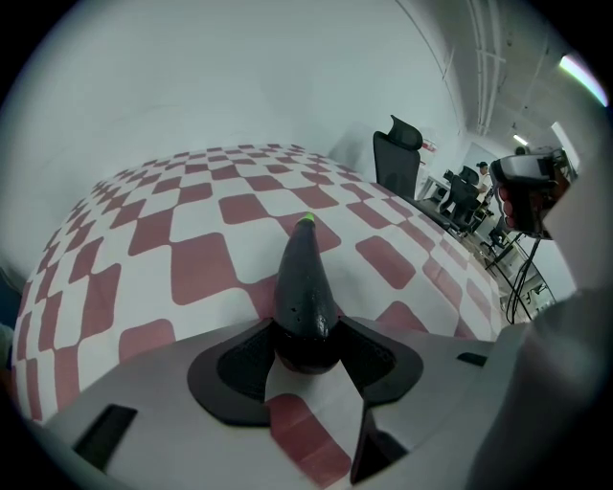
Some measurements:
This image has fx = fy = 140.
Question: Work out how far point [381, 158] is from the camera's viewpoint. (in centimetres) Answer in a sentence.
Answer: Seen from the camera, point [381, 158] lies at a depth of 70.4cm.

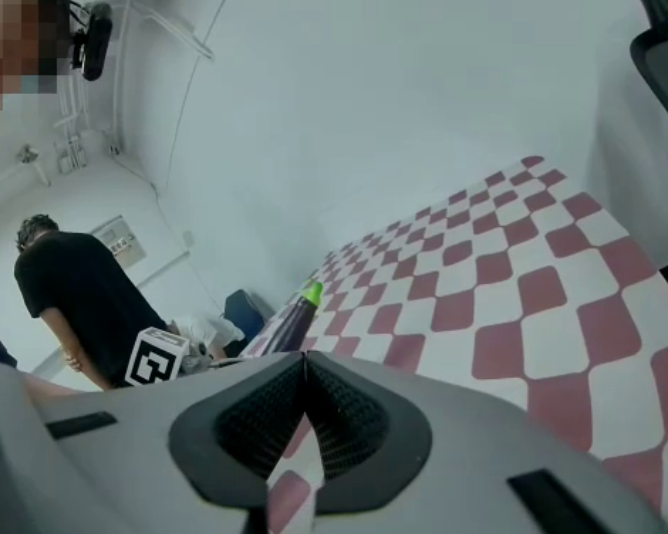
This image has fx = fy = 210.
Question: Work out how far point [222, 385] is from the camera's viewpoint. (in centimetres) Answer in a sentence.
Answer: Seen from the camera, point [222, 385] lies at a depth of 7.1cm.

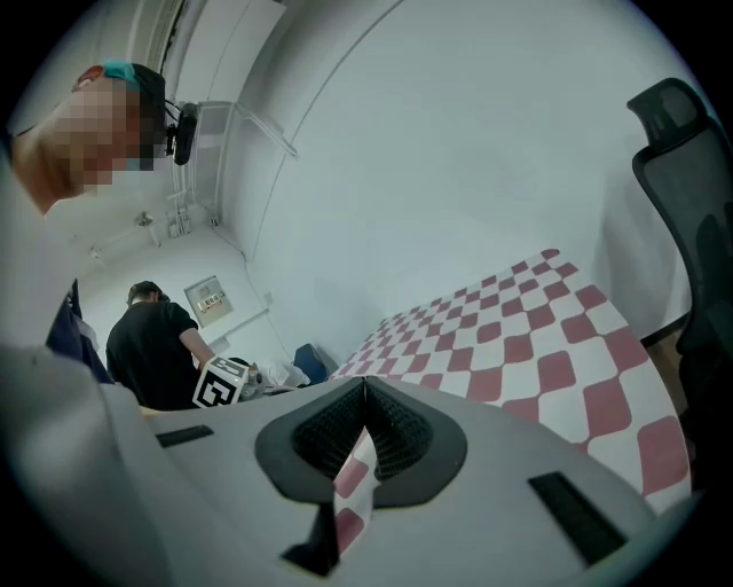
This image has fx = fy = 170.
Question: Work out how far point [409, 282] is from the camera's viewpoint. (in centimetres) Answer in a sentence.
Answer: Seen from the camera, point [409, 282] lies at a depth of 92.7cm.

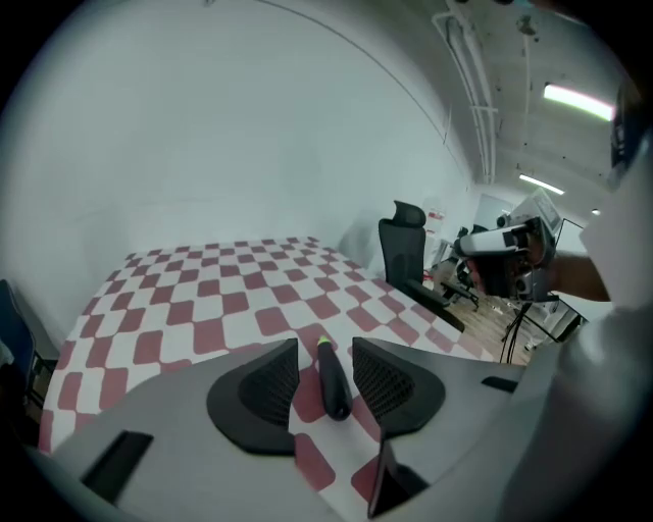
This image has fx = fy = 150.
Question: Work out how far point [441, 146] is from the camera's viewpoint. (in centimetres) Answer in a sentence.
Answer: Seen from the camera, point [441, 146] lies at a depth of 141.0cm.

